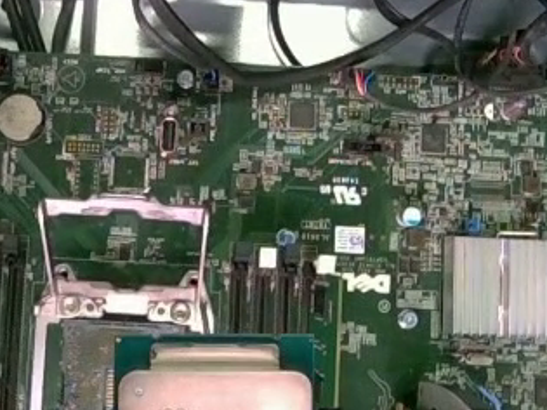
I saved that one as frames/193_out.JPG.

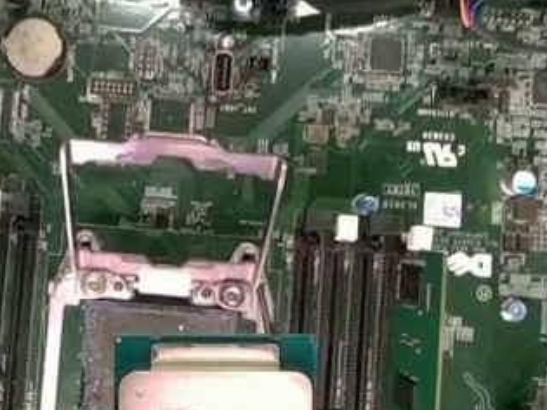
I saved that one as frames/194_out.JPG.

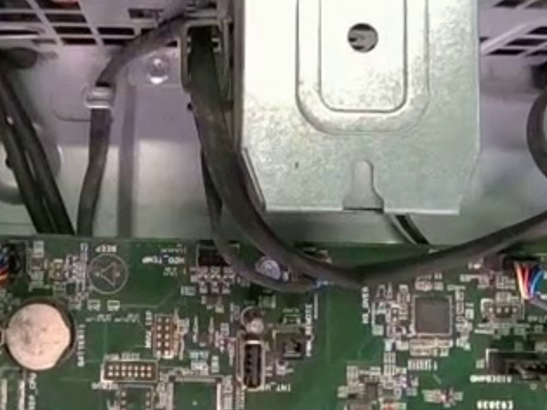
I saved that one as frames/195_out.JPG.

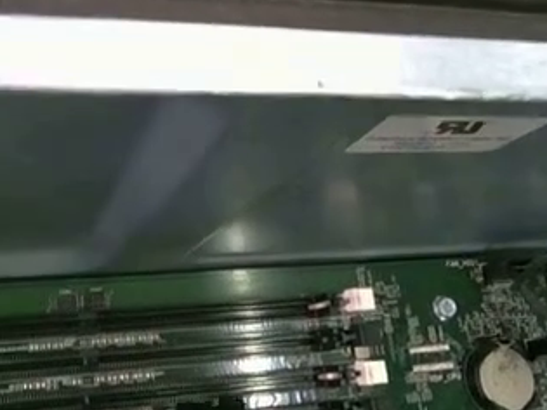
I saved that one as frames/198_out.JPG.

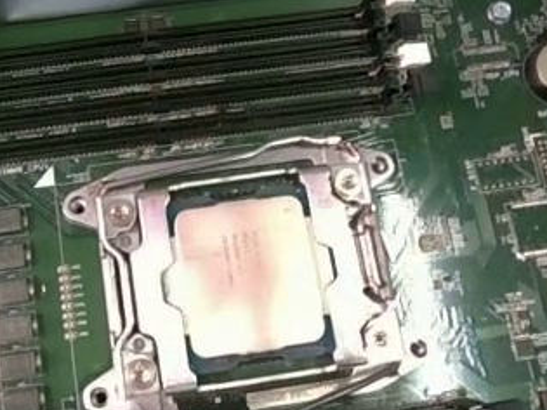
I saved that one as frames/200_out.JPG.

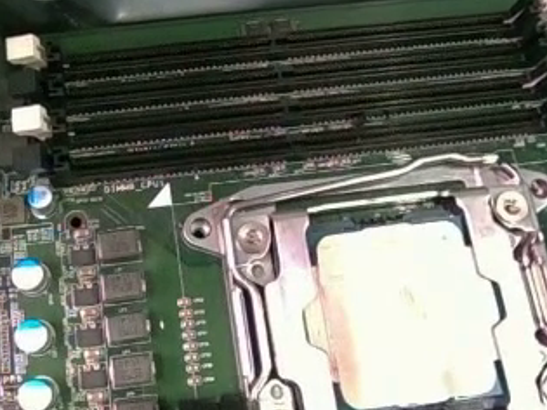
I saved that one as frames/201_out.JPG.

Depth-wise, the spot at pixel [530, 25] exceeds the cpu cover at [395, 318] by 0.03 m.
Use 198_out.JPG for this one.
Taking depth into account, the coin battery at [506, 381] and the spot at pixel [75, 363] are 0.14 m apart.
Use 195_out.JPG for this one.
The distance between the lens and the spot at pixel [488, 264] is 0.23 m.
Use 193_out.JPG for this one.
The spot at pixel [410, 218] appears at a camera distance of 0.30 m.
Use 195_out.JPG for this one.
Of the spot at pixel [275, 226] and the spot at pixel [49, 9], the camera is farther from the spot at pixel [275, 226].
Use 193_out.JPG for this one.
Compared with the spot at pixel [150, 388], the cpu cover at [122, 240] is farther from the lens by 0.14 m.
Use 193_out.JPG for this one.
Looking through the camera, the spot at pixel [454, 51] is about 0.31 m away.
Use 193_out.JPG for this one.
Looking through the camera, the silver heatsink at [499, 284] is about 0.30 m away.
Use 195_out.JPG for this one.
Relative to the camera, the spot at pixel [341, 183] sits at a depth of 0.14 m.
